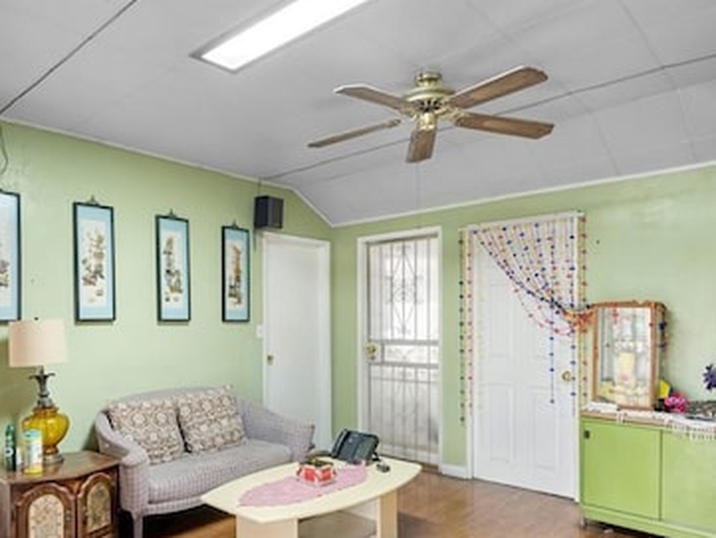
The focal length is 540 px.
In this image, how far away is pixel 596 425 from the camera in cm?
373

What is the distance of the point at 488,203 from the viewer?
4.89 metres

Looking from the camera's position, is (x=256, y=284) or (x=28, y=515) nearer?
(x=28, y=515)

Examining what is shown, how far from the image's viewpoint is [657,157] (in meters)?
4.06

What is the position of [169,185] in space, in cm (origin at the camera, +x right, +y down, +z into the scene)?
(-151, -65, 423)

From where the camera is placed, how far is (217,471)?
3343mm

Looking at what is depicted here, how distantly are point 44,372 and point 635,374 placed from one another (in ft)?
13.1

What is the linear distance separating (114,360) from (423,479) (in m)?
2.83

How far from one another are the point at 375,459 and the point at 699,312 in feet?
7.72

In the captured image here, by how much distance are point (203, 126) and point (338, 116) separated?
908 mm

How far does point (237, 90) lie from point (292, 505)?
2320mm

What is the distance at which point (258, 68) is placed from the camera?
2.91m

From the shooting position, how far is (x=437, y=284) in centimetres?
518

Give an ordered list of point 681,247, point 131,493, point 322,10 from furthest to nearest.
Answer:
point 681,247 > point 131,493 > point 322,10

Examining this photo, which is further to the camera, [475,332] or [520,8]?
[475,332]

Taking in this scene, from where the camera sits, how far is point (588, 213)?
14.5 feet

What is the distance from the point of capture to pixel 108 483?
9.78 ft

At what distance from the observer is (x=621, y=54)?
3.00m

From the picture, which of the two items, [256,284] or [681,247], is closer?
[681,247]

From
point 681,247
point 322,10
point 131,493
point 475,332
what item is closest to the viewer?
point 322,10

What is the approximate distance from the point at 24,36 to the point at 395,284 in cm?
378

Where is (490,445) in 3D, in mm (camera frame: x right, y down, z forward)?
(1114, 1533, 4717)

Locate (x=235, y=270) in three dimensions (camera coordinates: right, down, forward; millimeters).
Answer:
(-1102, 27, 4699)
